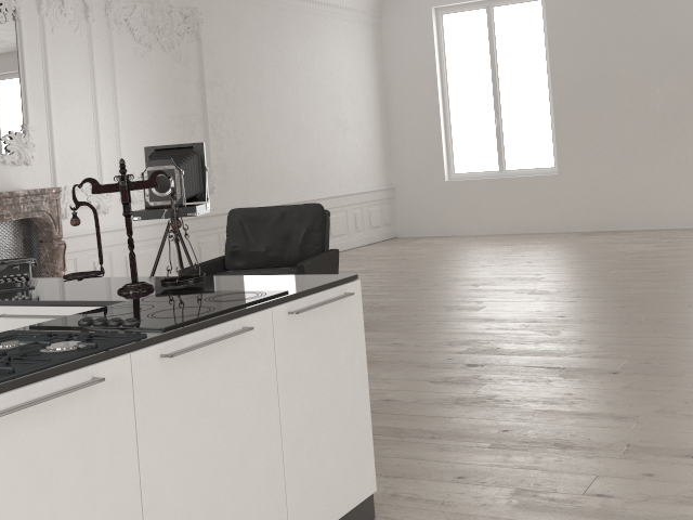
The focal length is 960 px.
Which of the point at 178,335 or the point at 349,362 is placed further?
the point at 349,362

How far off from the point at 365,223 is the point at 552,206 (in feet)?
8.86

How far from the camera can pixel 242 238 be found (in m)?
7.65

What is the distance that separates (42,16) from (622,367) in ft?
19.8

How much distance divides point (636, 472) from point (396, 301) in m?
4.79

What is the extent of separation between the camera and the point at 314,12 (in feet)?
41.9

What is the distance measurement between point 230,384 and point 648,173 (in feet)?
36.3

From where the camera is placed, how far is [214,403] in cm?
275

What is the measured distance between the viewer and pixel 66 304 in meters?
3.42

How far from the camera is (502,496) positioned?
3692 mm

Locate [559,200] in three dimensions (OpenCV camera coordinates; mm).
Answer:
(3019, -834, 13500)

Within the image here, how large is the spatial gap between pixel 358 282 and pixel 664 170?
33.6 ft

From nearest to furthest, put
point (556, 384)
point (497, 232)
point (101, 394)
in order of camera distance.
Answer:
point (101, 394), point (556, 384), point (497, 232)

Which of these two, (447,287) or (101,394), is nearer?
(101,394)

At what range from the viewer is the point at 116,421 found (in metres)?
2.41

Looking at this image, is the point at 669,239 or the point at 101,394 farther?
the point at 669,239

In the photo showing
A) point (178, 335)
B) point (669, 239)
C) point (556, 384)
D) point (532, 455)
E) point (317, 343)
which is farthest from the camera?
point (669, 239)

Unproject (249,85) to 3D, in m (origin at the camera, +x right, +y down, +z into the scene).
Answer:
(-1.18, -2.11, 11.47)

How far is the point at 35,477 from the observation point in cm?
219

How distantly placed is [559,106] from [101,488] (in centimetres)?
1182

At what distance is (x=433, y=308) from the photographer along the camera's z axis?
803 cm

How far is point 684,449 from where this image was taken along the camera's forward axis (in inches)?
159

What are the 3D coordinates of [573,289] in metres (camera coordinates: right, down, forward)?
(1.98, 0.26, 8.37)
